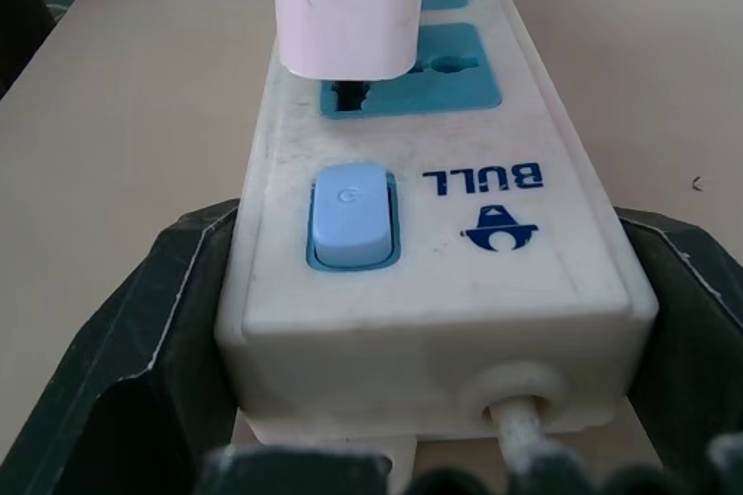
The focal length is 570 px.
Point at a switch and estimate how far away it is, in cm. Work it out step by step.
Position in the image: (349, 224)
Opposite edges: (312, 218), (390, 213)
Apparent span = sqrt((390 - 312)^2 + (218 - 213)^2) = 78 px
Real span ≈ 1.1 cm
Depth = focal length * real span / apparent span = 570 * 1.1 / 78 = 8.0 cm
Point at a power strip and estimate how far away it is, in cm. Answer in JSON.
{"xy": [514, 292], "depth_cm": 6.9}
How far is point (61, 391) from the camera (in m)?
0.057
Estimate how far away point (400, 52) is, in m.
0.085
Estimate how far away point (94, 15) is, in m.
0.233
